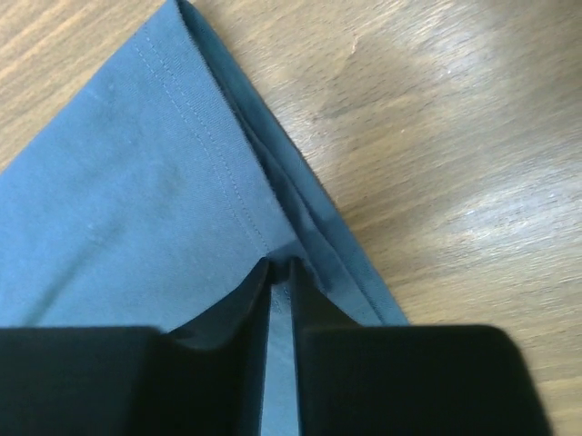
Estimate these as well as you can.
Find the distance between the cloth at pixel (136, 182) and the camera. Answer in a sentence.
The range from the camera to the cloth at pixel (136, 182) is 6.6 inches.
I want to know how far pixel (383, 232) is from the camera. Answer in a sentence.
Looking through the camera, pixel (383, 232) is about 5.6 inches away.
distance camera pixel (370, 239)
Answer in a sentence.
The estimated depth of pixel (370, 239) from the camera is 5.7 inches.
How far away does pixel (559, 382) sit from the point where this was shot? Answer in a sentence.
Judging by eye, pixel (559, 382) is 5.7 inches from the camera.
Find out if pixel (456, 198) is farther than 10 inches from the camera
Nope
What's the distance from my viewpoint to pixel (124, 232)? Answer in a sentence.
Relative to the camera, pixel (124, 232) sits at a depth of 7.0 inches.
